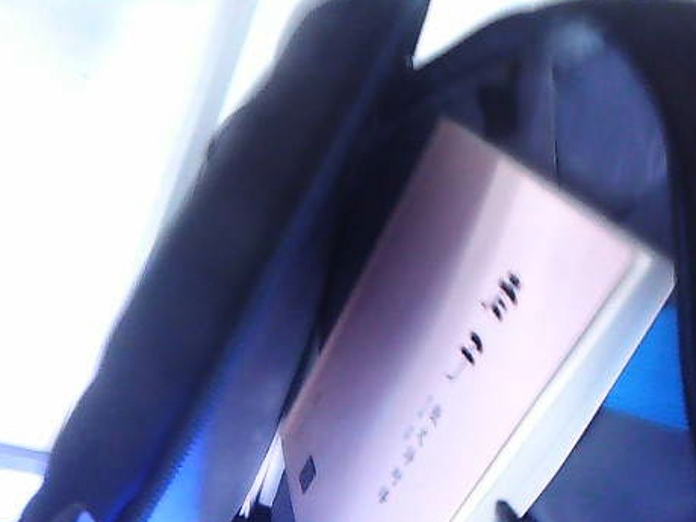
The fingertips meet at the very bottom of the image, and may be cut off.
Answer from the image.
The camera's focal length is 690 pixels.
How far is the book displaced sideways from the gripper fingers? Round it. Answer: Right: 2 inches.
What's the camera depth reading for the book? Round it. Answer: 10 inches.
